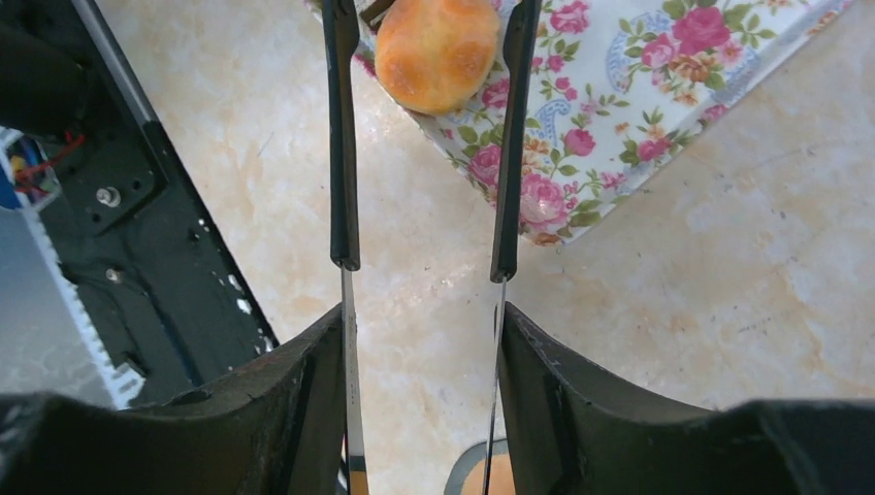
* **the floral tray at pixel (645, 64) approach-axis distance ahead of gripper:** 0.140 metres.
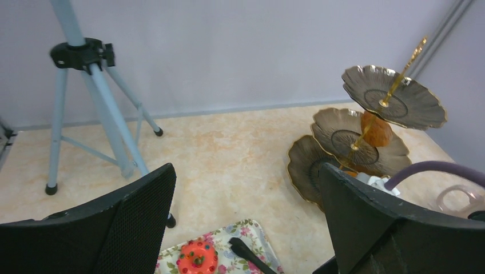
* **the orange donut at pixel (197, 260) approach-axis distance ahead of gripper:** 0.026 metres.
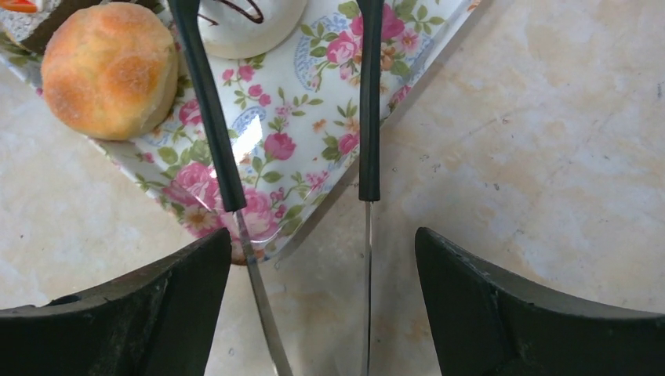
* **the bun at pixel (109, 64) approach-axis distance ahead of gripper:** 0.058 metres.
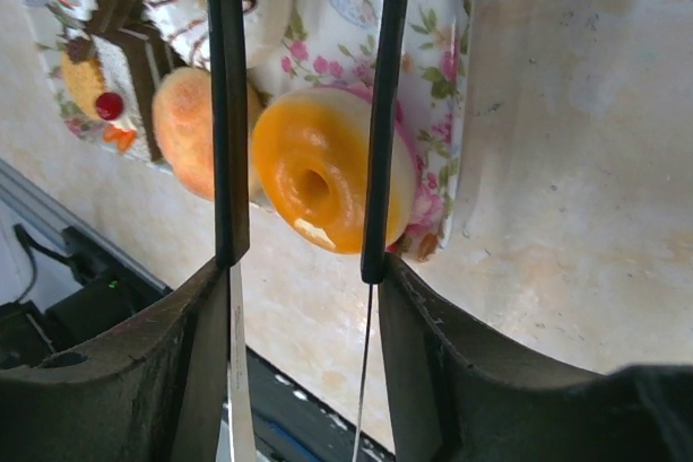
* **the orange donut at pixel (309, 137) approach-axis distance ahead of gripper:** 0.047 metres.
